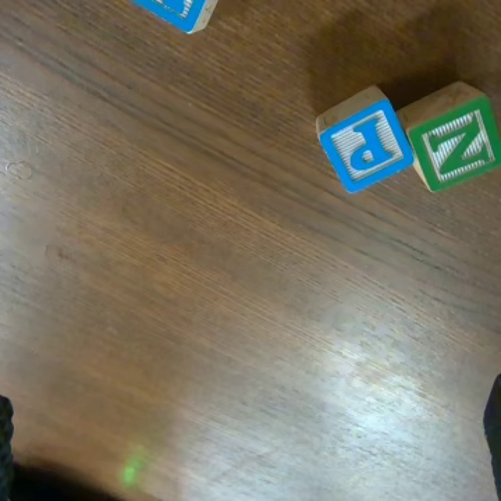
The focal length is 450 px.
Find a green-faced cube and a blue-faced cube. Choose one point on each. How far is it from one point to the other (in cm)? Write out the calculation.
Green-faced cube: at (448, 123), depth ≈ 17.2 cm
Blue-faced cube: at (362, 137), depth ≈ 17.9 cm
Gap across the image ≈ 3.1 cm
Depth gap = 17.9 - 17.2 = 0.7 cm
Total distance = √(gap across the image² + depth gap²) = √(3.1² + 0.7²) = 3.2 cm
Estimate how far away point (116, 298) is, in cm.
27.5
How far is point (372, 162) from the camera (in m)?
0.184
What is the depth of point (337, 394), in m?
0.291
